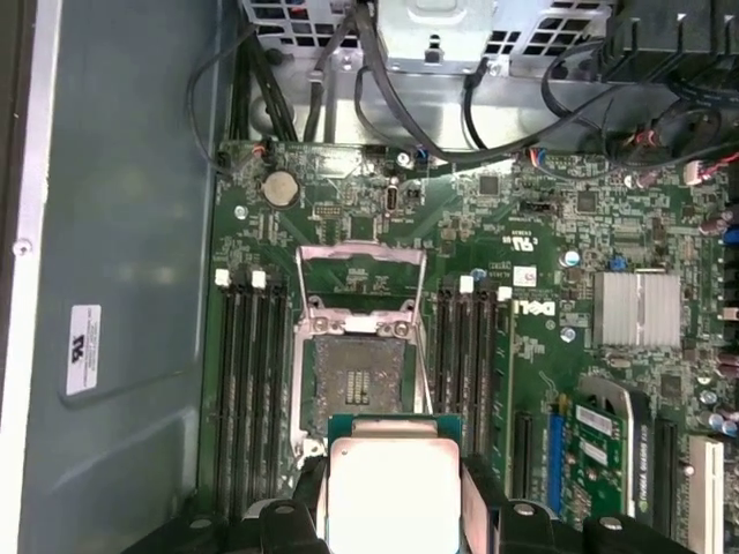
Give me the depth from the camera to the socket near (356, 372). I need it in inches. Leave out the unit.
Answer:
10.3
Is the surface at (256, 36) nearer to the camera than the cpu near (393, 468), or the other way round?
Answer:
cpu near (393, 468)
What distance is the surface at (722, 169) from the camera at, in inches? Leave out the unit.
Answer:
10.6
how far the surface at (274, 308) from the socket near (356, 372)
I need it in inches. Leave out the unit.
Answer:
2.3
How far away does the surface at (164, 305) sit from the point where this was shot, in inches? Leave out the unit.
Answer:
8.7
